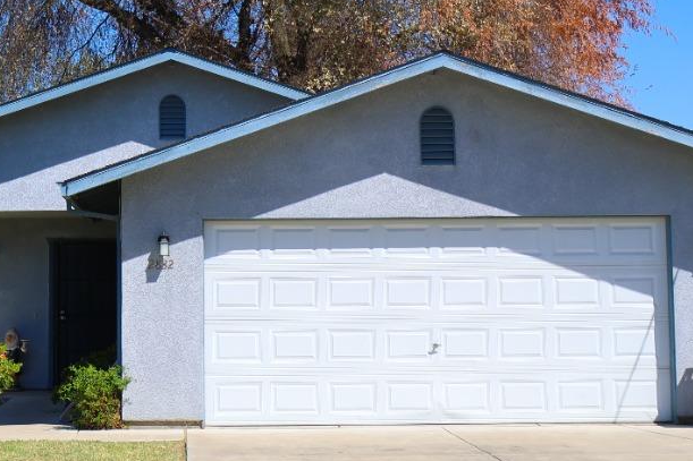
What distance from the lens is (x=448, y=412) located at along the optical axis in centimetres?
1735

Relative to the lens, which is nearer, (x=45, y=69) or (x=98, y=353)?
(x=98, y=353)

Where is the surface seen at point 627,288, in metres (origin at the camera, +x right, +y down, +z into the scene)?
(3.11, 0.62, 17.43)

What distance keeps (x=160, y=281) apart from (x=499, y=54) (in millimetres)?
11662

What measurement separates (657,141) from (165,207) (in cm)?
552

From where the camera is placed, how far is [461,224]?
1719 centimetres

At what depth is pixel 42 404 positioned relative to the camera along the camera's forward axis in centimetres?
1978

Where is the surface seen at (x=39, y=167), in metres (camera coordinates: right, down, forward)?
(-4.09, -0.83, 19.76)

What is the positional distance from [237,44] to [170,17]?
5.06 feet

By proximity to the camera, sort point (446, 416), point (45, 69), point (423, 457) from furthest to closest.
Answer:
point (45, 69) → point (446, 416) → point (423, 457)

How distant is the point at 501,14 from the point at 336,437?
12.3 m

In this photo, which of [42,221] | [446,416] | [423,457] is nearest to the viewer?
[423,457]

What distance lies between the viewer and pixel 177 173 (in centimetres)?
1679

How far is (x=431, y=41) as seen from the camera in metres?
26.0

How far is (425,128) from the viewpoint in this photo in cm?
1705

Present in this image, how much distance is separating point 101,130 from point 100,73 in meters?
0.91

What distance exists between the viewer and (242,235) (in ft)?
55.7

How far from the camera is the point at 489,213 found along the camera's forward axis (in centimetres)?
1716

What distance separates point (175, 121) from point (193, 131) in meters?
0.29

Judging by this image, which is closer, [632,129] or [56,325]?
[632,129]

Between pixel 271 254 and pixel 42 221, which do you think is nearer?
pixel 271 254

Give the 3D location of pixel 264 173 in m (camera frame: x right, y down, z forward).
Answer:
(-0.91, -0.63, 16.91)

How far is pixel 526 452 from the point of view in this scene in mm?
15004
